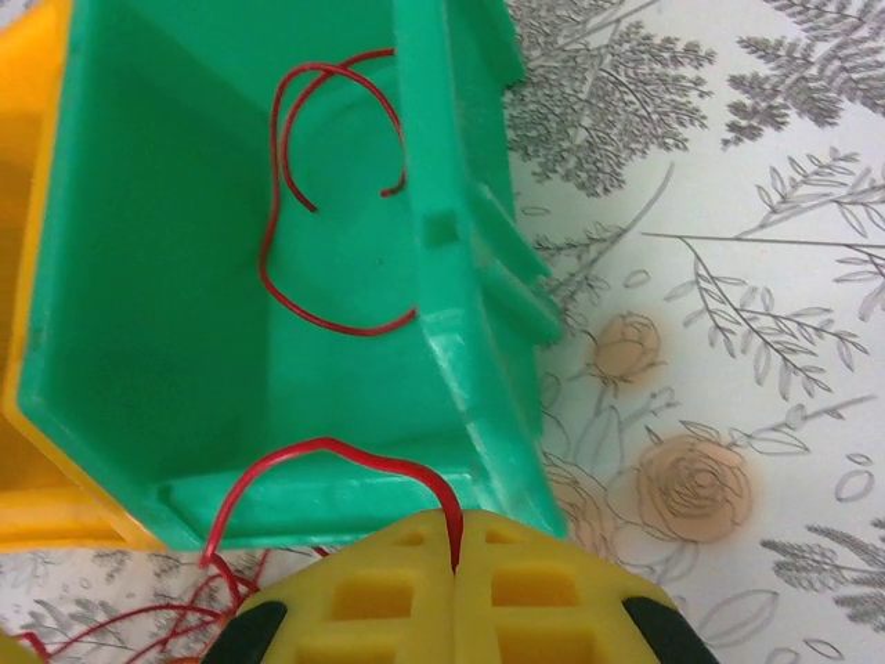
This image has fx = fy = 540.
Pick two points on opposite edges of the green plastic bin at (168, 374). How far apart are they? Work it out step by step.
True size ≈ 12.9 cm
Edges: (38, 276), (542, 265)
Apparent size = √((542 - 38)² + (276 - 265)²) = 504 px
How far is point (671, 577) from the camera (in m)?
0.13
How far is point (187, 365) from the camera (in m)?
0.17
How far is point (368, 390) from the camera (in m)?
0.18
